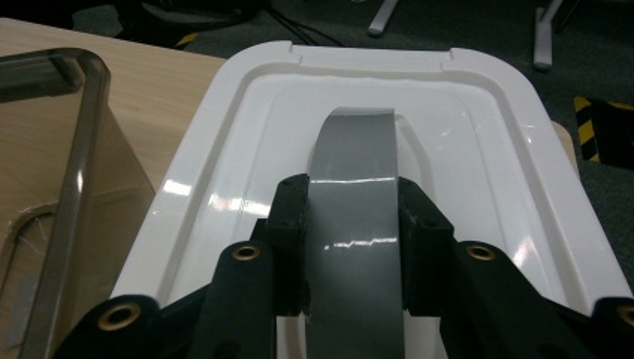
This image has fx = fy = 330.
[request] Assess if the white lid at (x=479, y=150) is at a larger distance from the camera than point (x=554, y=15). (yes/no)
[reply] no
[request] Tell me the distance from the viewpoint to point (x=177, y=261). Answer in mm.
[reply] 104 millimeters
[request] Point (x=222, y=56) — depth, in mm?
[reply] 1511 millimeters
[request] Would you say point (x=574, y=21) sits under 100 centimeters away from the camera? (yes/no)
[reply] no
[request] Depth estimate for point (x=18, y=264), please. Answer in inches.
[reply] 10.3 inches
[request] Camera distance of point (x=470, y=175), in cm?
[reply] 13.0 centimeters
